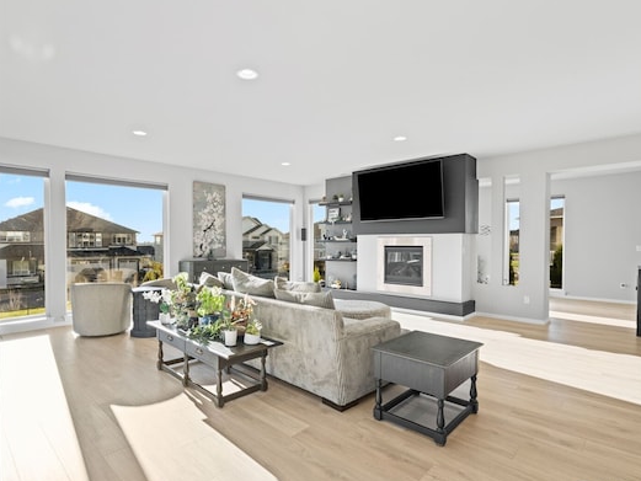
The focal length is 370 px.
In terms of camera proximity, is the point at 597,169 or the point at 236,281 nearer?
the point at 236,281

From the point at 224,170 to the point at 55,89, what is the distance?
375 centimetres

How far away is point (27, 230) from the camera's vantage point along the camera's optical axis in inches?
191

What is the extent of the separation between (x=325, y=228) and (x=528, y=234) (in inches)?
153

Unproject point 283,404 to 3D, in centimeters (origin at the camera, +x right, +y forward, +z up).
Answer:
(-29, 280, -127)

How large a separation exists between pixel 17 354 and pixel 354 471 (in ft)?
12.7

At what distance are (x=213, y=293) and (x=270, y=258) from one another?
534cm

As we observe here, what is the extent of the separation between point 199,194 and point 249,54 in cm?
434

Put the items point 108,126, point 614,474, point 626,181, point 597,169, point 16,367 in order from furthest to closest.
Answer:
point 626,181 > point 597,169 > point 108,126 > point 16,367 > point 614,474

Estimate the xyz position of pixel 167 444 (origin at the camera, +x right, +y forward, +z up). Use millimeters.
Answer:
(-951, 2173, -1269)

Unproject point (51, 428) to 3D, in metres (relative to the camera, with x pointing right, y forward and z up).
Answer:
(-1.80, 2.28, -1.26)

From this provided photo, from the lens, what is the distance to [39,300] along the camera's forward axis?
16.2ft

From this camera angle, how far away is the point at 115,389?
116 inches

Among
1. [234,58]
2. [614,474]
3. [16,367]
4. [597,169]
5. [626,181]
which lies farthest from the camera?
[626,181]

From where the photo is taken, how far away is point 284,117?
4.06m

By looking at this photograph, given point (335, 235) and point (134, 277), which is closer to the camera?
point (134, 277)

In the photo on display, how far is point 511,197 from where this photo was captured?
8098 mm

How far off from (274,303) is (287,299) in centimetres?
12

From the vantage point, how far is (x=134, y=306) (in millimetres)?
4598

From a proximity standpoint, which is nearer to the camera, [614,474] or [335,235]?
[614,474]

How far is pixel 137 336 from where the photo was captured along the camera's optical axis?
457 centimetres

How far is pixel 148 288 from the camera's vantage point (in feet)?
15.0

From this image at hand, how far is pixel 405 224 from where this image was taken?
6648 mm
